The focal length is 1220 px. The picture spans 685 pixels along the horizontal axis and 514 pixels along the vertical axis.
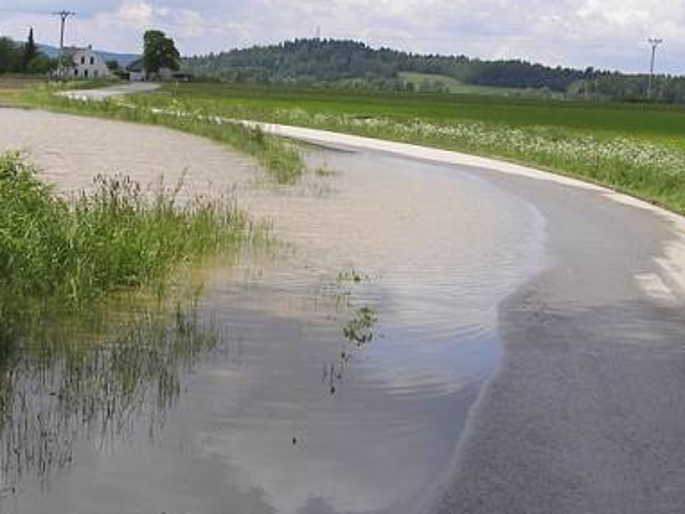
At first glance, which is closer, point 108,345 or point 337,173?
point 108,345

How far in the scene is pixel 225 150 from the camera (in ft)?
144

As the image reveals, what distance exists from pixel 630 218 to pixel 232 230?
35.1ft

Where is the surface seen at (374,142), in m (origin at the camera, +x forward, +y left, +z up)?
(56.74, -1.41, 5.19)

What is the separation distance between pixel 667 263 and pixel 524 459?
12.1 meters

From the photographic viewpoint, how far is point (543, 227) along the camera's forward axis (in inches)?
970

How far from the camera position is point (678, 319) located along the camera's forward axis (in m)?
14.4

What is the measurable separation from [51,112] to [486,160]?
1259 inches

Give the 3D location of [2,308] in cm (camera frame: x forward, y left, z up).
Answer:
(1131, 322, -48)

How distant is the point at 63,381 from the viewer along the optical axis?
9.66 metres

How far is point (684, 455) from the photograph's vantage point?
863 centimetres

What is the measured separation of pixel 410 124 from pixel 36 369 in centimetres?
6509

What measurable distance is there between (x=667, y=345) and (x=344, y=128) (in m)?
56.1

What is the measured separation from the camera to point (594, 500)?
750 cm

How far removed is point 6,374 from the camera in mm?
9650

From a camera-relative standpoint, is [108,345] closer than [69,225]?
Yes

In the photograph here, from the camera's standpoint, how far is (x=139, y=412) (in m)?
9.08

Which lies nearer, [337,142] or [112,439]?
[112,439]

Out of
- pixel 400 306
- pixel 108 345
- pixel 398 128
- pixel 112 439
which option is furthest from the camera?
pixel 398 128

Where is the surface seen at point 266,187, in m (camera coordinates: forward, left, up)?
(30.21, 1.87, 1.70)

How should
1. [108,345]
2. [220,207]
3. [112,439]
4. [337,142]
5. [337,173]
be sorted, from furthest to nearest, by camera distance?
[337,142] → [337,173] → [220,207] → [108,345] → [112,439]

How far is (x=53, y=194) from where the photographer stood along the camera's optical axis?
2100 cm

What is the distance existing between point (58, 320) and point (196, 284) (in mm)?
3352
